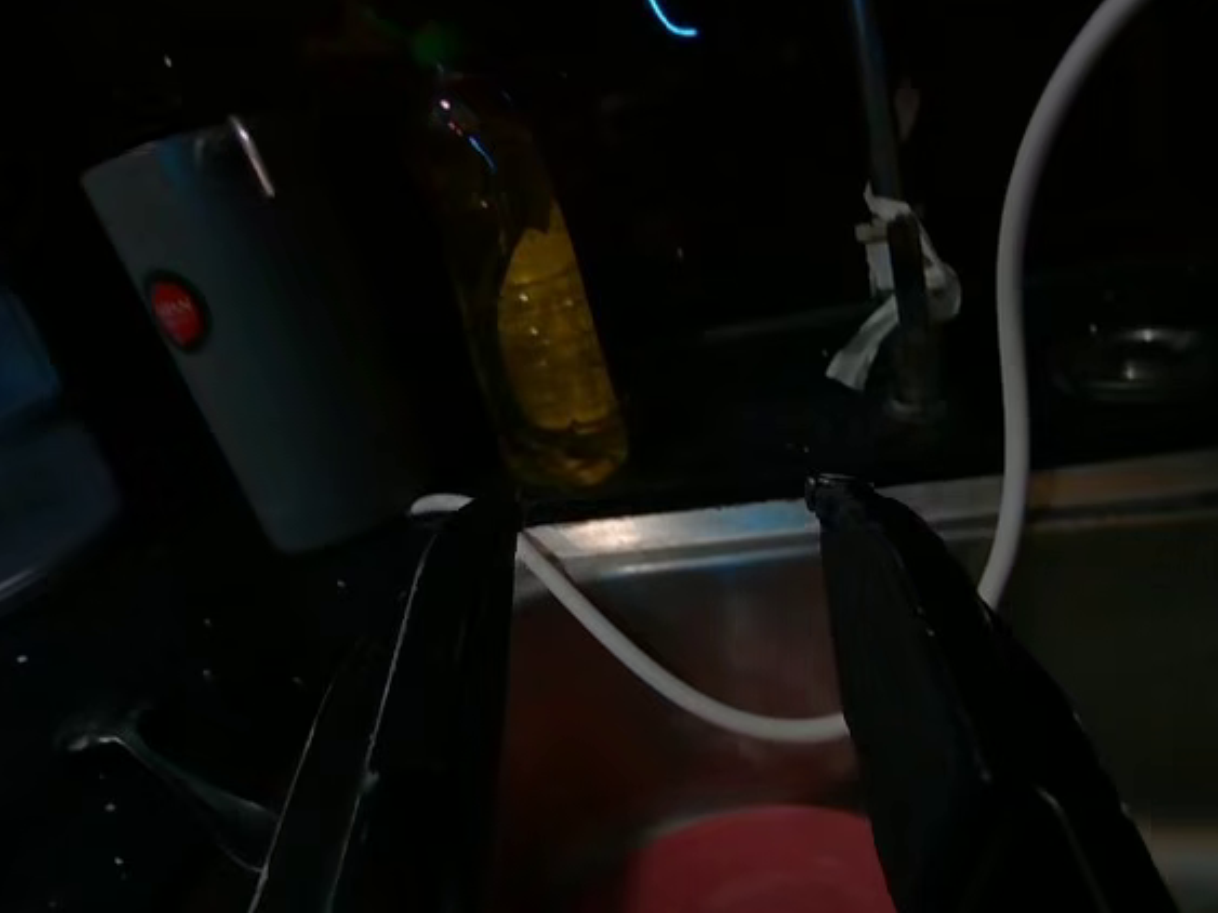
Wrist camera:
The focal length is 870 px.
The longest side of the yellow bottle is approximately 23.1 cm.
